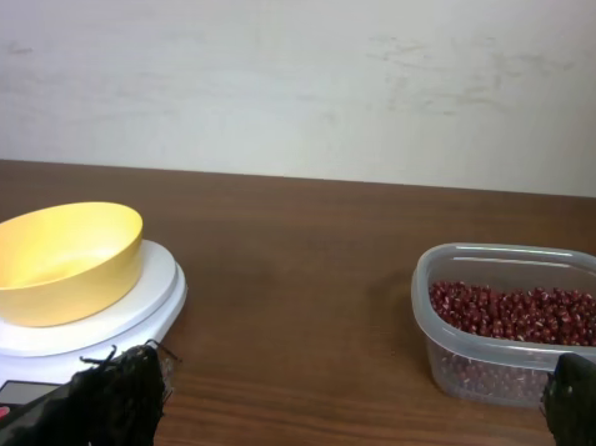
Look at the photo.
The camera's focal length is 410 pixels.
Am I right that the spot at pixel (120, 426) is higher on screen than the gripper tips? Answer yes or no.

No

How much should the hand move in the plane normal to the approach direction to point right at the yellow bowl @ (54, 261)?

26.1 centimeters to the left and 10.1 centimeters down

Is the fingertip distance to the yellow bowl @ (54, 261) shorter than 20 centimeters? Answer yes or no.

No

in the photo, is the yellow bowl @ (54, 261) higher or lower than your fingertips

Higher

